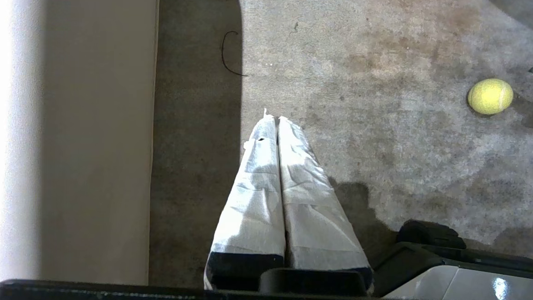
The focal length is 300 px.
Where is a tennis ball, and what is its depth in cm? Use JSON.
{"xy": [490, 96], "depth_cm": 54.5}
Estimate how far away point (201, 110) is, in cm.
60.0
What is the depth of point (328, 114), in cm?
59.9
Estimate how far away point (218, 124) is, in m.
0.600
